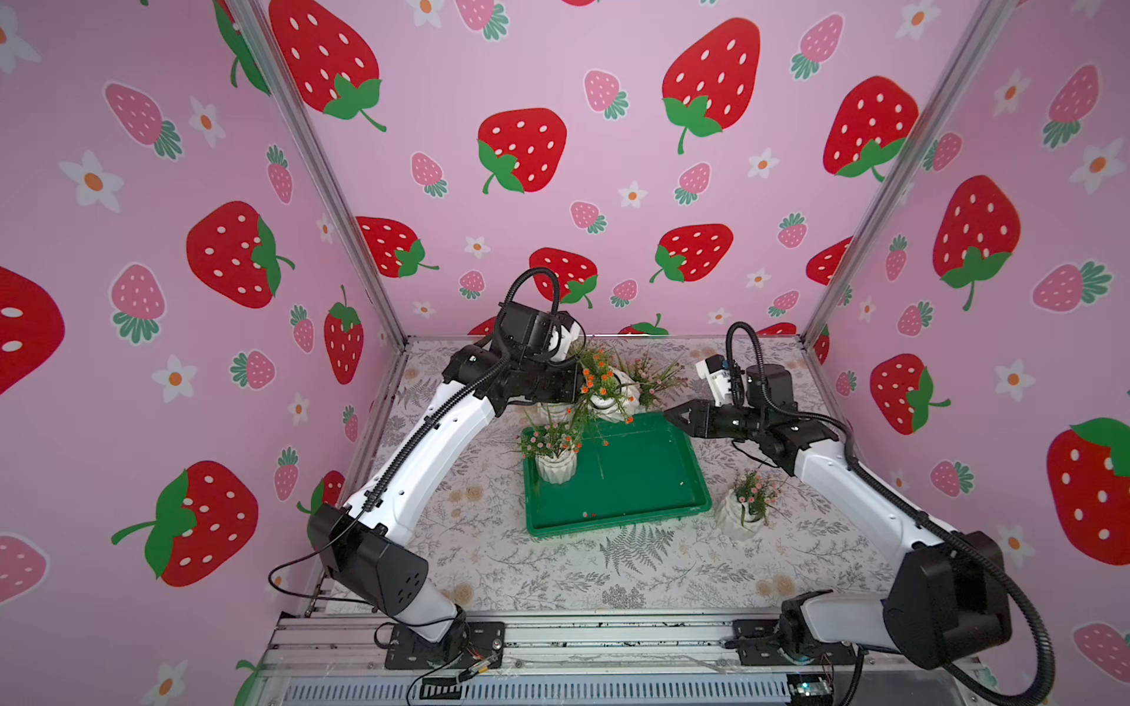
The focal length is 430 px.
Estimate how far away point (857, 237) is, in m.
1.016
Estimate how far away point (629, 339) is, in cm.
124.5
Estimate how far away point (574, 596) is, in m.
0.813
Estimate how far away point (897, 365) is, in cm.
92.4
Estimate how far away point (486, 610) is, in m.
0.796
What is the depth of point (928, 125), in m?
0.816
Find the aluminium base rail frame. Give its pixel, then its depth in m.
(699, 646), 0.764 m
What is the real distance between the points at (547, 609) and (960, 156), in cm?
112.3
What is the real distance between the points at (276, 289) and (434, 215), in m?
0.359
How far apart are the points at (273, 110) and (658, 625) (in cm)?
116.4
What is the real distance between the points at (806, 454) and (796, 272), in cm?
69.8
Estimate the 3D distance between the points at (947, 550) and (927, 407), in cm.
51.2
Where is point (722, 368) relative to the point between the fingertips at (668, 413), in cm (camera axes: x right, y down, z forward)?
8.1, -8.6, -6.5
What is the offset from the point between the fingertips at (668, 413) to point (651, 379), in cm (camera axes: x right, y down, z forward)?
-1.1, -6.5, 14.1
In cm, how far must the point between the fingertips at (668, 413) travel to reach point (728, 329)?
20.3
